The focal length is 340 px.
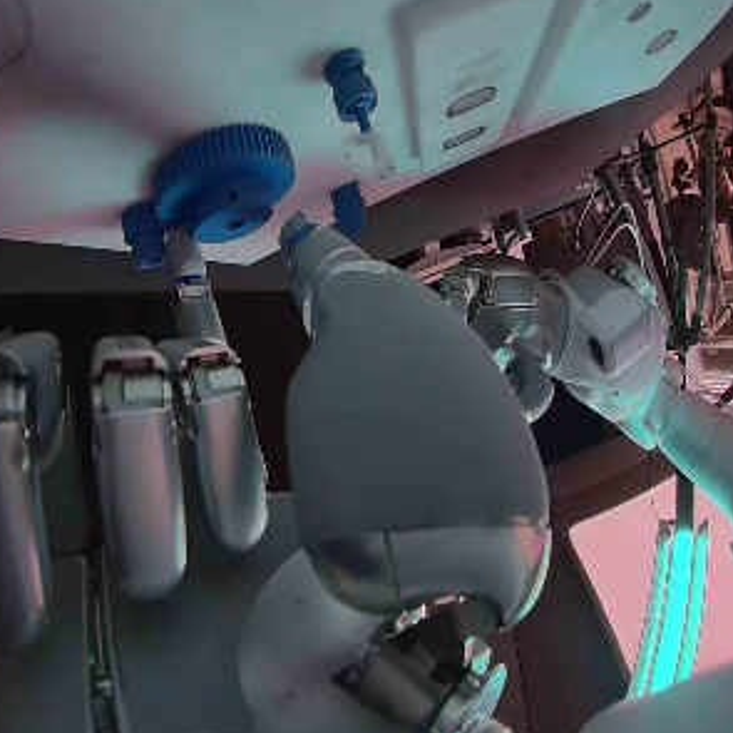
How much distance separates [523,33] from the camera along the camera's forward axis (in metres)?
0.093

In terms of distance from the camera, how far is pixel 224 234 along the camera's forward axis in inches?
5.21

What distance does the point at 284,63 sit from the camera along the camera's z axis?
8.1 cm

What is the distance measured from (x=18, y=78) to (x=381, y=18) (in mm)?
100

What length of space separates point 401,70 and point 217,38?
2.77 inches

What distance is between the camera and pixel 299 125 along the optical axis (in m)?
0.116

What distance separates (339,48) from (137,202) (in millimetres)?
98

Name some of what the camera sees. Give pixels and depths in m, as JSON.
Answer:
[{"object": "blue gear", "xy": [224, 172], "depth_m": 0.104}, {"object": "small blue peg", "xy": [349, 85], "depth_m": 0.089}]

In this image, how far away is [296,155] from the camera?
0.138 metres

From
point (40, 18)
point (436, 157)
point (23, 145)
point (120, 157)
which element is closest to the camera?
point (40, 18)

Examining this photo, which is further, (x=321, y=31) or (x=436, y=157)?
(x=436, y=157)

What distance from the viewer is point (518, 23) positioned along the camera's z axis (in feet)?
0.285

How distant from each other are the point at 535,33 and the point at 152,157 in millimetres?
149

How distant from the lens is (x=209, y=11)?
0.171 feet

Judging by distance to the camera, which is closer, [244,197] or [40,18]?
[40,18]

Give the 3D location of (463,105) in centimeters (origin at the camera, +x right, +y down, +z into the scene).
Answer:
(4.9, -9.0, 13.2)

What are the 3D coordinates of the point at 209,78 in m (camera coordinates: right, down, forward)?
(-0.041, -0.066, 0.072)

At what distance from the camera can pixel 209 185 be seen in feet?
0.347
